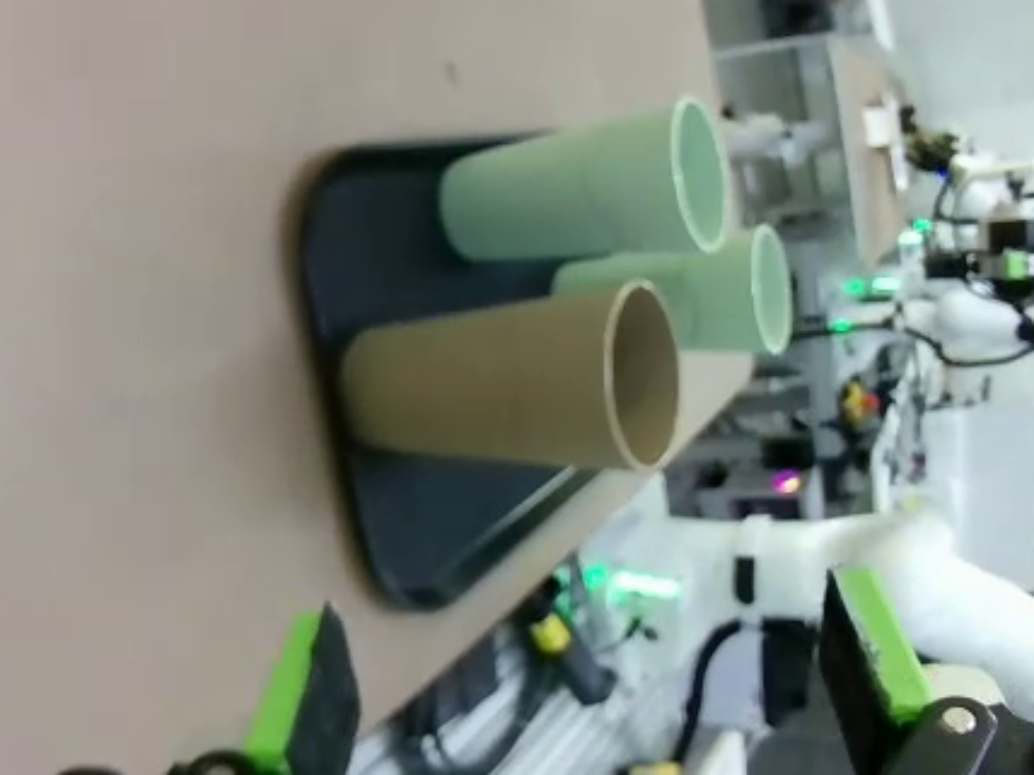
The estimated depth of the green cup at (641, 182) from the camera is 45.7 centimetres.
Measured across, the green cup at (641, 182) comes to 7.1 centimetres.
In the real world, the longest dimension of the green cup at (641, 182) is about 17.3 centimetres.
